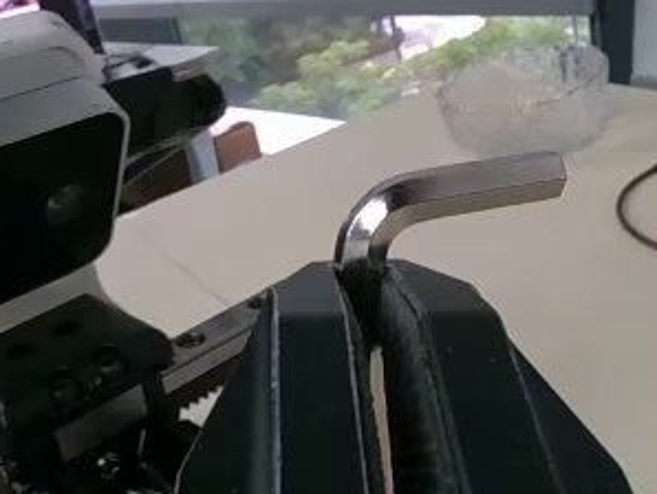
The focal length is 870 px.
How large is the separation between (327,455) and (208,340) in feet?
0.374

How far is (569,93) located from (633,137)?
0.207ft

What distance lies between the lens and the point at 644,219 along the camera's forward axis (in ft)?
1.728

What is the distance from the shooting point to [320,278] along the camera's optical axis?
89 millimetres

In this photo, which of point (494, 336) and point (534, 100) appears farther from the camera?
point (534, 100)

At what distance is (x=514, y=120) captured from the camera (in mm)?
622

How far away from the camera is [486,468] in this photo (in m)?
0.066

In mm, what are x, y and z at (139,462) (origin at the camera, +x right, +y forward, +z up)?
(-33, 153, -38)

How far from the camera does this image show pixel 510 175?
0.342ft

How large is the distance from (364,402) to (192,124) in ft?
0.403

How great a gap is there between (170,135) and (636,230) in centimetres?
39.7

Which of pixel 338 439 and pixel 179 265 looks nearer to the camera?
pixel 338 439

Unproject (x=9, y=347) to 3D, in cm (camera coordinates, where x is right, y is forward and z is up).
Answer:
(-5.9, 15.7, -1.9)

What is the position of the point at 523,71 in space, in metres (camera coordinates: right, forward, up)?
(0.147, 0.677, 0.133)

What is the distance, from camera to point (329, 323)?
0.257ft

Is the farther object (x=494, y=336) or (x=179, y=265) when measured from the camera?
(x=179, y=265)

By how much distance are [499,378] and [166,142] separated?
120mm

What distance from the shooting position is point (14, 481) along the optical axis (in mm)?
141

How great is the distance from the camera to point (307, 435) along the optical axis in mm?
66

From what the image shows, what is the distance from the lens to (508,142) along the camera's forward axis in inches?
24.79
